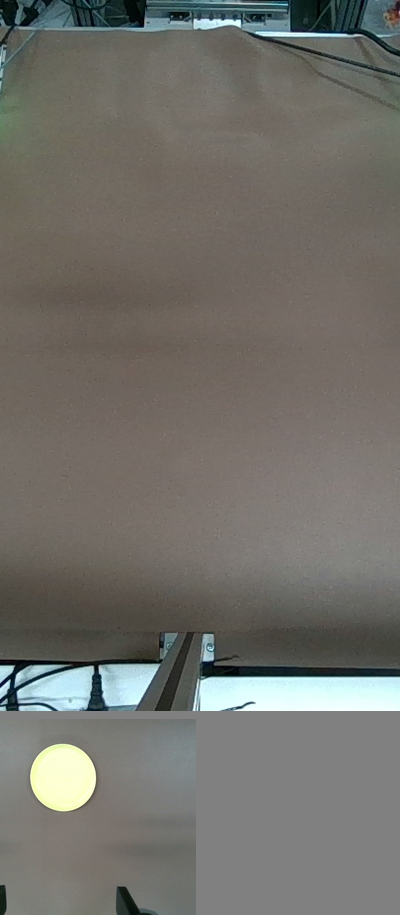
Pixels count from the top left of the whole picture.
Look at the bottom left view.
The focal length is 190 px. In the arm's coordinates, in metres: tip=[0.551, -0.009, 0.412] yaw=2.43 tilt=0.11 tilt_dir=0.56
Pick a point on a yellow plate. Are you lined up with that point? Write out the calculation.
Yellow plate: at (63, 778)
Where the gripper would land: (74, 812)
Error right in the picture ~ -0.031 m
Error up in the picture ~ 0.103 m
Picture right, in the arm's axes = (cos(yaw), sin(yaw)) = (cos(2.43), sin(2.43)) = (-0.757, 0.653)
Picture up, in the arm's axes = (-sin(yaw), cos(yaw)) = (-0.653, -0.757)
Move = error right * picture right + error up * picture up = -0.031 * (-0.757, 0.653) + 0.103 * (-0.653, -0.757) = (-0.044, -0.098) m
New position = tip + move = (0.551, -0.009) + (-0.044, -0.098) = (0.507, -0.107) m
Length of the move = sqrt((-0.044)**2 + (-0.098)**2) = 0.107 m
Lined up (within 0.02 m)? 0.107 >= 0.02, so no
